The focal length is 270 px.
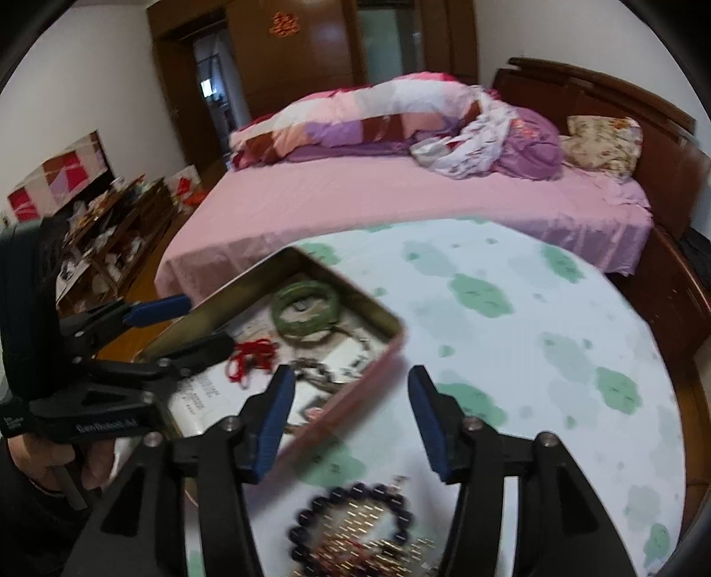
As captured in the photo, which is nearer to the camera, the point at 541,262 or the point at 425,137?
the point at 541,262

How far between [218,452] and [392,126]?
101.3cm

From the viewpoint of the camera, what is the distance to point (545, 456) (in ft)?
0.167

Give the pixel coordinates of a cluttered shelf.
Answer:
(111, 231)

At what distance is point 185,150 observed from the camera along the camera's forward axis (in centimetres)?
240.9

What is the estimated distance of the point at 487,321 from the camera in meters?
0.226

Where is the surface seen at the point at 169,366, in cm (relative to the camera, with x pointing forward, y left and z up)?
(10.9, 8.6, -3.1)

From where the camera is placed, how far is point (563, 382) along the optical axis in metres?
0.170

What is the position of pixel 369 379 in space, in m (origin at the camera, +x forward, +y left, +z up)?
(0.182, -0.016, -0.053)

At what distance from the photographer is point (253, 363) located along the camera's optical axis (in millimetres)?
225

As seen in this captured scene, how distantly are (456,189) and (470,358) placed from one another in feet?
2.121

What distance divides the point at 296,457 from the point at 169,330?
0.150 meters

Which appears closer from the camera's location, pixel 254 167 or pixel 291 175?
pixel 291 175

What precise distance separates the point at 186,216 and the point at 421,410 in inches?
92.46

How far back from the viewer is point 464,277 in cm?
26.1

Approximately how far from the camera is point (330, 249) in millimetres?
318

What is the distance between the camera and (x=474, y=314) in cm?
23.3

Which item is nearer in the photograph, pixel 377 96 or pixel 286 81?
pixel 377 96
